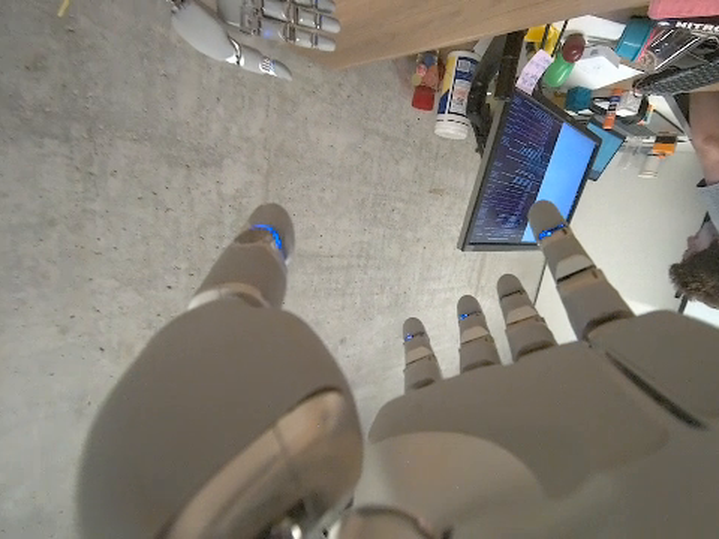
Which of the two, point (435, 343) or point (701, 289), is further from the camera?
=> Point (435, 343) is further away.
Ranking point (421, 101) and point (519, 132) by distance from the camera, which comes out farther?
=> I think point (421, 101).
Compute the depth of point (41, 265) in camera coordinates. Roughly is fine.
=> Roughly 72 centimeters.
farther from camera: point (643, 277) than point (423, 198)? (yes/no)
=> yes
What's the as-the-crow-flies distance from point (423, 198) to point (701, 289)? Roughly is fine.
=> Roughly 102 centimeters.
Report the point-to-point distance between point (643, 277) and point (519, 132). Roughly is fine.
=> I get 154 centimeters.
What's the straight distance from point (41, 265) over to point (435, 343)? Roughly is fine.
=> About 141 centimeters.
